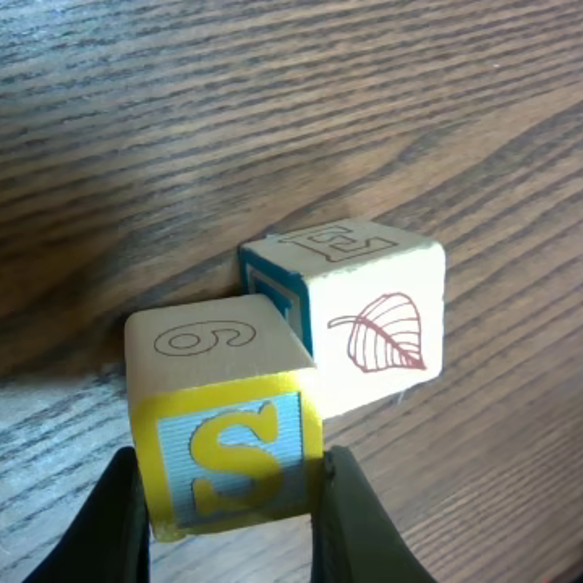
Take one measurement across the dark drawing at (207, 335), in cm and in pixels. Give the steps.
True size ≈ 1.8 cm
Endpoints: (154, 346), (253, 327)
Size in the image = √((253 - 154)² + (346 - 327)²) = 101 px
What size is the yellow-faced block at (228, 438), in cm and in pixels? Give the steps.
True size ≈ 4.2 cm
Endpoints: (208, 301), (241, 525)
Size in the image = √((241 - 208)² + (525 - 301)²) = 226 px
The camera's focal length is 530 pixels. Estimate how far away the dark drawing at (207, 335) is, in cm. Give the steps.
Depth = focal length · true size / size in the image = 530 · 1.8 / 101 = 9.4 cm
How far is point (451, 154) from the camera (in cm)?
13.0
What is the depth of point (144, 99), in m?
0.099
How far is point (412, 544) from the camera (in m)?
0.172
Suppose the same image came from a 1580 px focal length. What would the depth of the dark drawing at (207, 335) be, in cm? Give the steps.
Depth = focal length · true size / size in the image = 1580 · 1.8 / 101 = 28.2 cm
